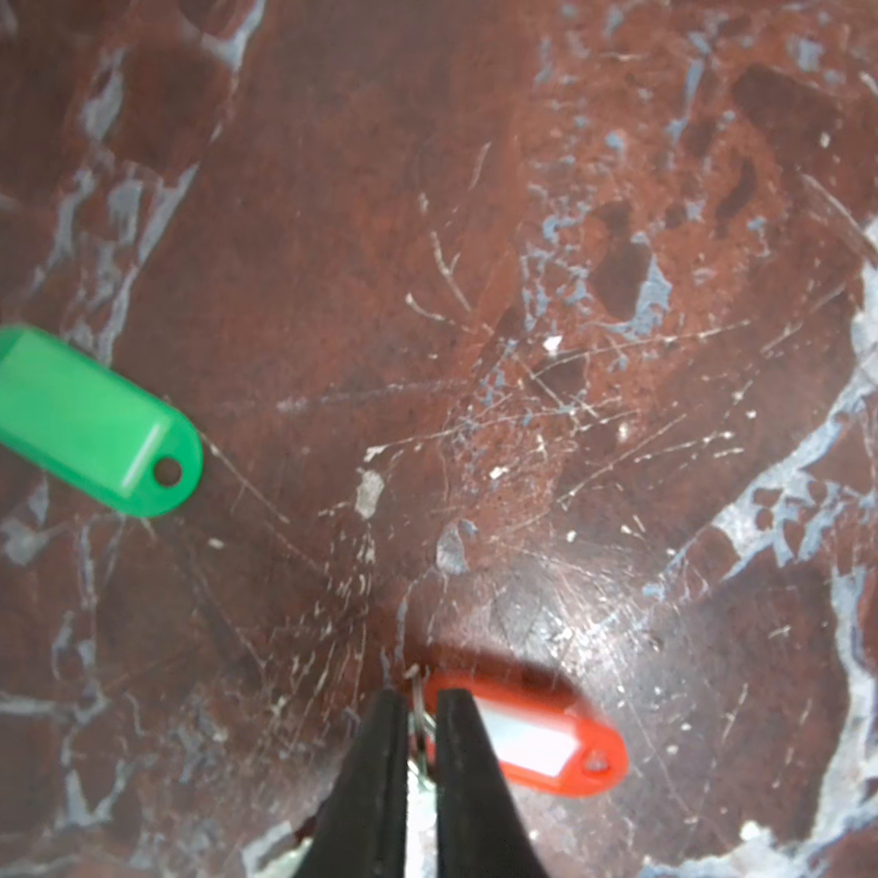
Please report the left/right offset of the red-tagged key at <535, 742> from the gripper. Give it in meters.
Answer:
right by 0.024
